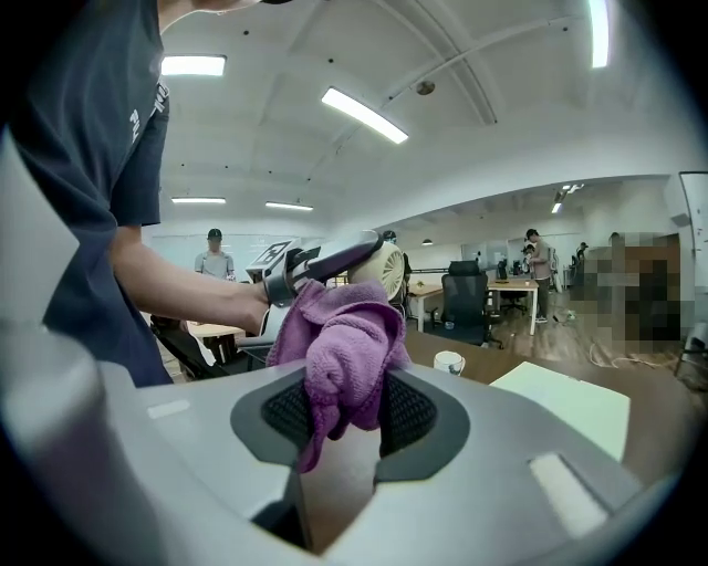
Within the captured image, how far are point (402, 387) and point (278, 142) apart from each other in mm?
3961

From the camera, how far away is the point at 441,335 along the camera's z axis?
1.475 meters

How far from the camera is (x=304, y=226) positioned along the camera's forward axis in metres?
5.271

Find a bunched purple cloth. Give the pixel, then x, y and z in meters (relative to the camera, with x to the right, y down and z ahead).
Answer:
(343, 348), at (-0.006, 0.035, 0.077)

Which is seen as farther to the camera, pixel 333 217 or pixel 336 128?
pixel 333 217

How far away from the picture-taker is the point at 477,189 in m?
2.150

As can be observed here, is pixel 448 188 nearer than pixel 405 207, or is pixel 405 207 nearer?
pixel 448 188

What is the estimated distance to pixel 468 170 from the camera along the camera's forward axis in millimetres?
2185

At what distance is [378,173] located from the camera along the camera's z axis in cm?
364.1

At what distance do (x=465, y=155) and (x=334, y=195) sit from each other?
3.852 m

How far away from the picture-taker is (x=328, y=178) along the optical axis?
4.092 m

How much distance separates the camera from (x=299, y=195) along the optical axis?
4.656 metres

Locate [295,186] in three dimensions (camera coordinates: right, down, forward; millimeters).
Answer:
(-1674, -2521, 4210)

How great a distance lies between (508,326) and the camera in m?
2.179

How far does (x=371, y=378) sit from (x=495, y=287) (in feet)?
9.497

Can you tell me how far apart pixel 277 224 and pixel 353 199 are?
2446mm

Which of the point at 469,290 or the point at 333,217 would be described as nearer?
the point at 469,290

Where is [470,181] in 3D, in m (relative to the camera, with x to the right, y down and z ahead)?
(1.887, -1.548, 2.205)
